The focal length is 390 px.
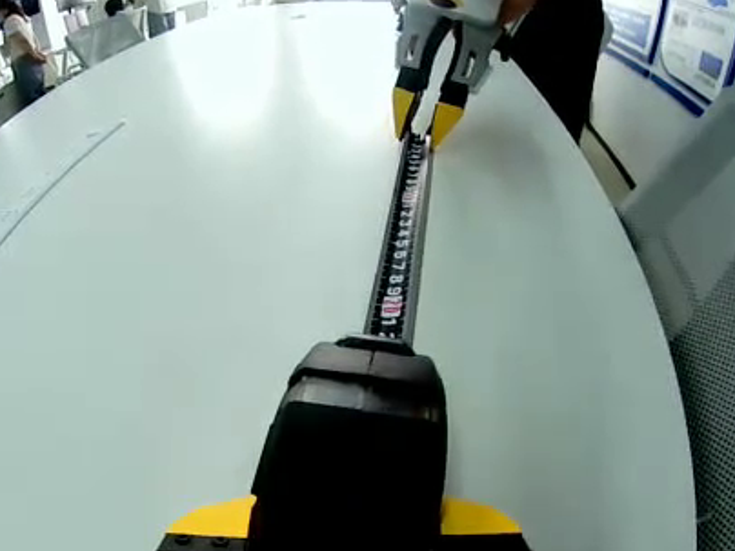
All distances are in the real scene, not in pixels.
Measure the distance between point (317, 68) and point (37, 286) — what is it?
508mm

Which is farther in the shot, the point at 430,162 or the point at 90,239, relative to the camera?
the point at 430,162

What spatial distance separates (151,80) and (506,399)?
2.515 feet

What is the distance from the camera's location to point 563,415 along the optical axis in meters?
0.169

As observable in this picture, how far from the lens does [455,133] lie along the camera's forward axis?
380mm

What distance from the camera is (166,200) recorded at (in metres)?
0.284

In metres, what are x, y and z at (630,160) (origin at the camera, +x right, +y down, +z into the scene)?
(1.350, -0.640, 1.570)

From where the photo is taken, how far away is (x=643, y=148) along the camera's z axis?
4.725ft

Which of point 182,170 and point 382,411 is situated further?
point 182,170

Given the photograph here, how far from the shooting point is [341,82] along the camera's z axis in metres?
0.489

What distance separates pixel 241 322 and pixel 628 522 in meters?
0.235

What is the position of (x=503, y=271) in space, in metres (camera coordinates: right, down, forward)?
(0.088, -0.004, 0.238)

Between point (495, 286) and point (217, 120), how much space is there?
358mm

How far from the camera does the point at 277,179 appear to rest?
302 mm

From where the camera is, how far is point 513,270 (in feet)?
0.786

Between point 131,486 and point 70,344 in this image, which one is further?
point 70,344

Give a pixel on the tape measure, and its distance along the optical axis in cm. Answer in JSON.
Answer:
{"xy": [350, 464], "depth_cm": 7.5}

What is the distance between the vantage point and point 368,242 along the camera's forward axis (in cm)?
24.9
